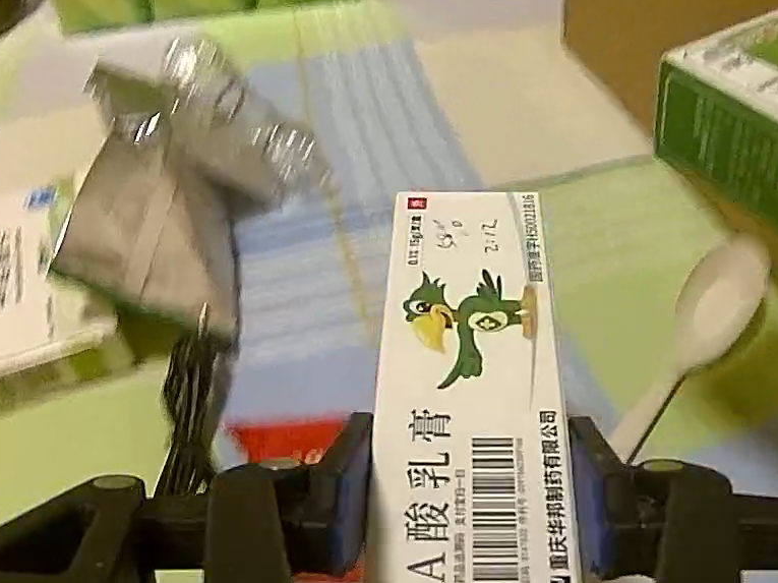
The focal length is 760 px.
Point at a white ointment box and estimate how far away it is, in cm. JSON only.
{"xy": [475, 374], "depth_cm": 15.1}
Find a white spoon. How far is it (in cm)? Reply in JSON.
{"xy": [704, 313], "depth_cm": 30.6}
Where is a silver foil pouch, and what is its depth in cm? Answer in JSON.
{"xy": [155, 232], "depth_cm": 29.5}
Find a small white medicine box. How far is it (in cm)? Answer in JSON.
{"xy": [22, 293], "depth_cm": 28.4}
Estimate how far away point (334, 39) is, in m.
0.509
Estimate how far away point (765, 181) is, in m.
0.170
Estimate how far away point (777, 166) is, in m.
0.166
